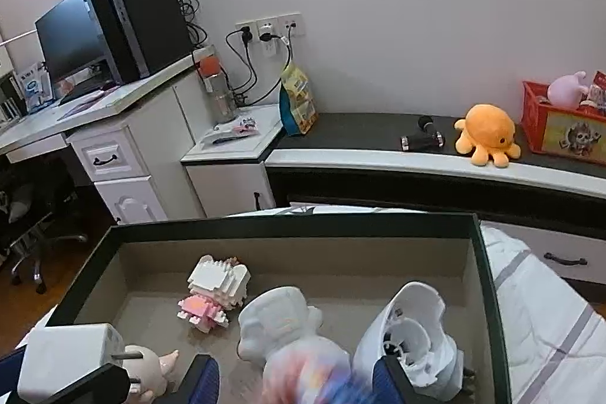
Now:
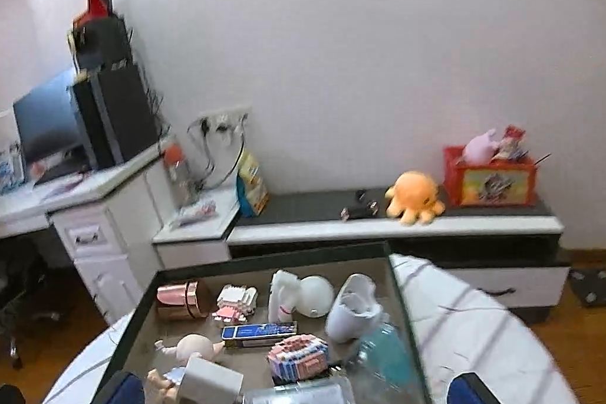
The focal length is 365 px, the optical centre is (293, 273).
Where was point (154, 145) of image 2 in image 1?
[187, 56]
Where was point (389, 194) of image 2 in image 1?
[458, 126]
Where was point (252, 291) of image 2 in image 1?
[240, 272]
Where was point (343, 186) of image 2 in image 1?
[405, 110]
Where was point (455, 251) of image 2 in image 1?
[530, 205]
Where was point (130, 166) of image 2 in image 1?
[154, 79]
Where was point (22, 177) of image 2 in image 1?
[50, 95]
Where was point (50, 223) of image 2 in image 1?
[67, 144]
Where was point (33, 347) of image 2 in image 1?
[56, 271]
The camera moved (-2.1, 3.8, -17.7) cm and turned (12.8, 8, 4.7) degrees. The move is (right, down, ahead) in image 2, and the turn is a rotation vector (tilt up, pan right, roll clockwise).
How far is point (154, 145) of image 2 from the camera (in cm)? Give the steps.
In image 1: (187, 56)
Lens distortion: too large to triangulate
Estimated depth ≈ 134.1 cm
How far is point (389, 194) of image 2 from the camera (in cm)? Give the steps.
In image 1: (458, 126)
Lens distortion: too large to triangulate
Estimated depth ≈ 122.6 cm
